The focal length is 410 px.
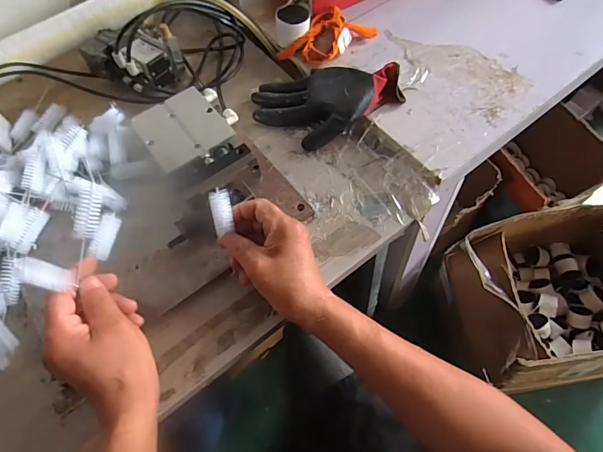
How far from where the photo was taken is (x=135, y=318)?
1.372ft

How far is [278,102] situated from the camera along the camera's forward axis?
1.900 ft

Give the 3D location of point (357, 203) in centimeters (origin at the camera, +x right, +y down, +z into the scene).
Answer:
(7.1, -2.8, 50.1)

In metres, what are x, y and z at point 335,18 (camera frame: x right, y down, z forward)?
(0.053, -0.319, 0.614)

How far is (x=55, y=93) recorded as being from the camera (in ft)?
2.112

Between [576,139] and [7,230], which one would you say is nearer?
[7,230]

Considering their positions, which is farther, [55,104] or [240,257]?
[55,104]

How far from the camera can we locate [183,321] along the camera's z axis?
0.457 metres

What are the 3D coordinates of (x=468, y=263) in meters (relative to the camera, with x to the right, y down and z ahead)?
(0.374, 0.083, 0.896)

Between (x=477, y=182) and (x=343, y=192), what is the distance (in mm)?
706

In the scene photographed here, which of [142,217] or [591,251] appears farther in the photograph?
[591,251]

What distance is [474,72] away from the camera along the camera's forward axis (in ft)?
1.866

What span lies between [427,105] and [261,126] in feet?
0.763

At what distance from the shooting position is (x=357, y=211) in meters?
0.496

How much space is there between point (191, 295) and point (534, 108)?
19.64 inches

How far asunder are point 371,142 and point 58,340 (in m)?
0.396

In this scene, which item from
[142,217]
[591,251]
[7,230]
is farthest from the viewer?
[591,251]

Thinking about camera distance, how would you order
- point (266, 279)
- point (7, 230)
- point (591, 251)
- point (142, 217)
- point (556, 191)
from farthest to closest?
point (556, 191) > point (591, 251) > point (142, 217) > point (7, 230) > point (266, 279)

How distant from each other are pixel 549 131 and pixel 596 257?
38.8cm

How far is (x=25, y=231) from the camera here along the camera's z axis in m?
0.462

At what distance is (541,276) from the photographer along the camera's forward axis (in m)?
1.040

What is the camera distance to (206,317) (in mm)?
458

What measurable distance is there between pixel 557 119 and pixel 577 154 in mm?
113
